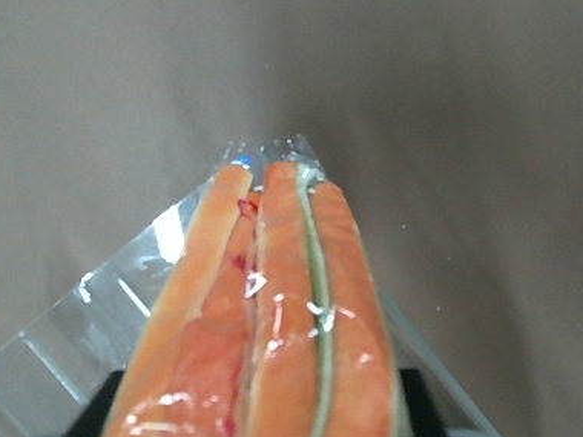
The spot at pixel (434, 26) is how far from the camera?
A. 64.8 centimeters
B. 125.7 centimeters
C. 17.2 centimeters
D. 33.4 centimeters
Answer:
D. 33.4 centimeters
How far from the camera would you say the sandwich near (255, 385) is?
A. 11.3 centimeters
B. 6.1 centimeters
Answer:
A. 11.3 centimeters
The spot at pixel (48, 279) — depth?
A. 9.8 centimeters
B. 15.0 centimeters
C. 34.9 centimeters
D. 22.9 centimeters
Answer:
C. 34.9 centimeters
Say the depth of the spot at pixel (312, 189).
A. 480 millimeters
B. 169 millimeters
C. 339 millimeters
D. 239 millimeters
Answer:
B. 169 millimeters
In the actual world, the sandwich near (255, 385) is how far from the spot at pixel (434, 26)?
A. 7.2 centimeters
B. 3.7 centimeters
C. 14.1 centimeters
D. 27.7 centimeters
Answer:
D. 27.7 centimeters
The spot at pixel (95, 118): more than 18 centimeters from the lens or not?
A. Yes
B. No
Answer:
A. Yes
